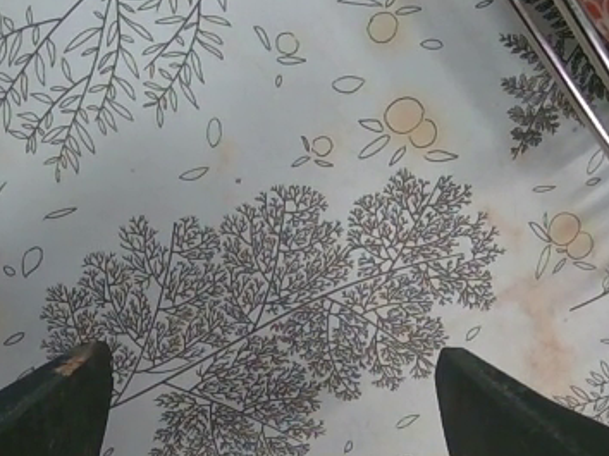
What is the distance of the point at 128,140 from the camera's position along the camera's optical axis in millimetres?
178

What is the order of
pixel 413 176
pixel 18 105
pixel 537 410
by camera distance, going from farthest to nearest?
pixel 413 176 → pixel 18 105 → pixel 537 410

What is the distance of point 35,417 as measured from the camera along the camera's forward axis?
10.2 cm

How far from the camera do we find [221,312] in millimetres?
188

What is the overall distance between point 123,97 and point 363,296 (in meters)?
0.09

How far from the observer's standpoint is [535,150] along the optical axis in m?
0.20

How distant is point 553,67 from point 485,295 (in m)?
0.07

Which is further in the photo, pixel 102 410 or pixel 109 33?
pixel 109 33

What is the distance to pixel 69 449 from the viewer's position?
0.387 ft

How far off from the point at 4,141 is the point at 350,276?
99mm

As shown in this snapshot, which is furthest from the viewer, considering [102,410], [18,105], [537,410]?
[18,105]

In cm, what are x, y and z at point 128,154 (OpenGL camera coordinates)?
(-4.7, 1.9, -17.9)

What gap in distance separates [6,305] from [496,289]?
0.14m

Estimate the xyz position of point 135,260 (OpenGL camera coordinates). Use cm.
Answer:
(-4.6, -0.9, -18.2)

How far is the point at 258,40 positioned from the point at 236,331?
7.9 centimetres

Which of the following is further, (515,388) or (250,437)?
(250,437)

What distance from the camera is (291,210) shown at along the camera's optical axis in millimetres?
188

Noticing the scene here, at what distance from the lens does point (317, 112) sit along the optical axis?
0.19 metres

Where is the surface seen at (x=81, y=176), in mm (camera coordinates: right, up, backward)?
(-59, 14, -177)

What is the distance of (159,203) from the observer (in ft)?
0.59

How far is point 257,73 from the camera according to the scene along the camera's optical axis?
0.598 feet

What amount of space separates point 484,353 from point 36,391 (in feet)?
0.45

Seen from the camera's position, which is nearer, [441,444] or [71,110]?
[71,110]
